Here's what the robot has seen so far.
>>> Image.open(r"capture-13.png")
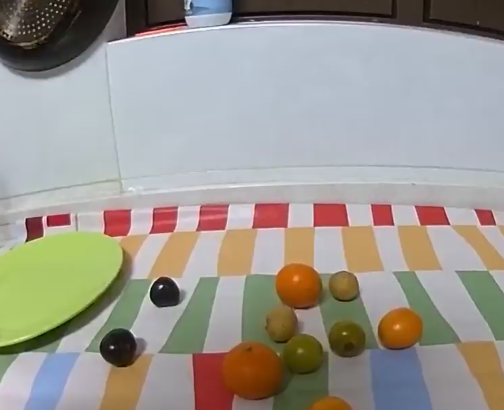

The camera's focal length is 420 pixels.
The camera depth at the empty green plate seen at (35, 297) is 409mm.
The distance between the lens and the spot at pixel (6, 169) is 561mm.
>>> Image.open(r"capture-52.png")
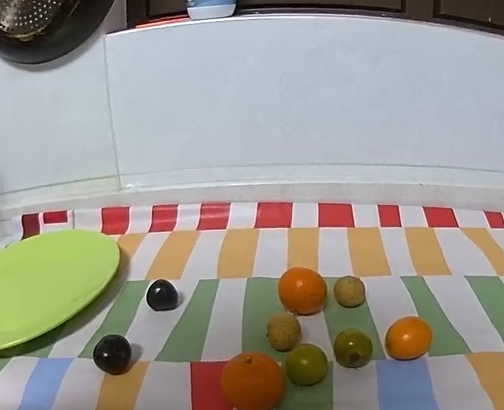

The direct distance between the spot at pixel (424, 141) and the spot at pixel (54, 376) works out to 481mm.
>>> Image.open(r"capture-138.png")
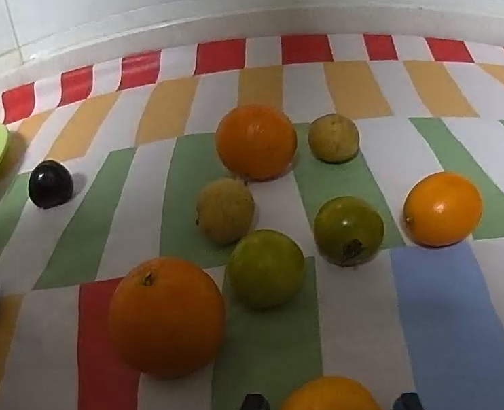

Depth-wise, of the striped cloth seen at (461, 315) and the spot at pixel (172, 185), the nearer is the striped cloth seen at (461, 315).
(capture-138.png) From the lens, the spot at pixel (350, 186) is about 208mm away.
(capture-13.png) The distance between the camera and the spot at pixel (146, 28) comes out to 546mm.
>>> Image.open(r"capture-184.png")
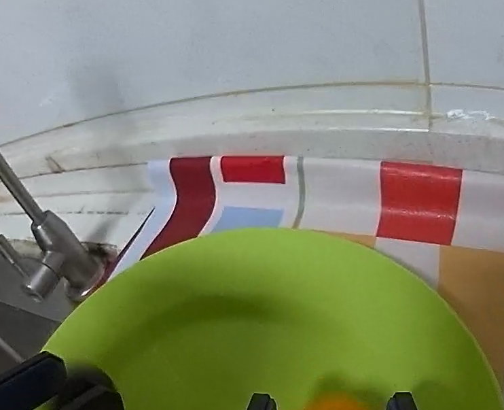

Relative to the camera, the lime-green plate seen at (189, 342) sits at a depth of 184mm.
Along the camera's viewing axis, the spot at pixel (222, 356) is 173mm out.
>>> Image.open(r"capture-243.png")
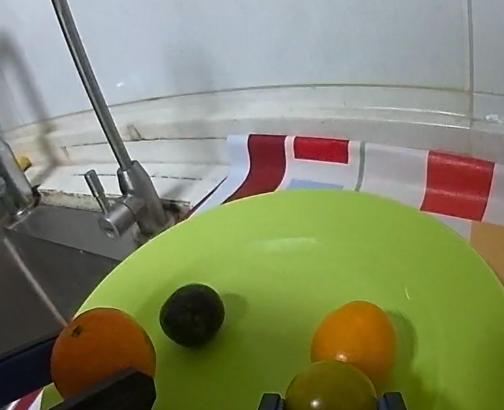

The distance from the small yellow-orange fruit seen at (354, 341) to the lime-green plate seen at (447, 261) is 68mm.
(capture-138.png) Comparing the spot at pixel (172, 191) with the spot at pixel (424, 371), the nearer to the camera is the spot at pixel (424, 371).
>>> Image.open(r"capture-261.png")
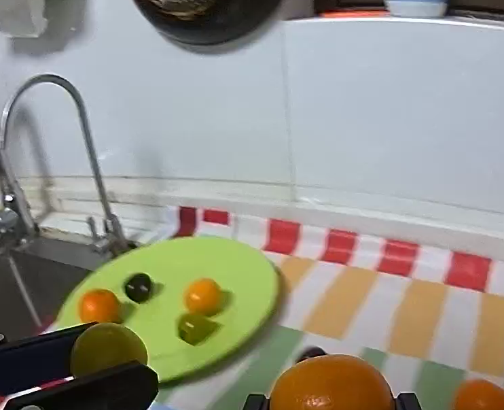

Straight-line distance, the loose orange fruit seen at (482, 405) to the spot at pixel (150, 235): 459mm.
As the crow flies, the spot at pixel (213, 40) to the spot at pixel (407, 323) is 352mm.
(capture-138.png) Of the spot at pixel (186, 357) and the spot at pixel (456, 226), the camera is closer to the spot at pixel (186, 357).
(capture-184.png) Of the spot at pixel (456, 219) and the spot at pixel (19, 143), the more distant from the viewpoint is the spot at pixel (19, 143).
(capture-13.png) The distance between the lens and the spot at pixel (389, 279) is 393mm.
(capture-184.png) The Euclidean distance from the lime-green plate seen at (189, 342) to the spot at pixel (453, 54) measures 182mm.
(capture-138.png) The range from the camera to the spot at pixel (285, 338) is 144mm.
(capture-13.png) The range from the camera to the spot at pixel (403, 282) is 385mm.
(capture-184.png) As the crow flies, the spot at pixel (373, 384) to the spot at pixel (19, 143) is 397mm.
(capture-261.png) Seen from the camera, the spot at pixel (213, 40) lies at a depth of 438mm.
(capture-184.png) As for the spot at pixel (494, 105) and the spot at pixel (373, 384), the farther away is the spot at pixel (494, 105).
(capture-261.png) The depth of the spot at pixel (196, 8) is 403mm.
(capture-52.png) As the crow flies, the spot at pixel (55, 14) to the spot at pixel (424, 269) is 507mm.
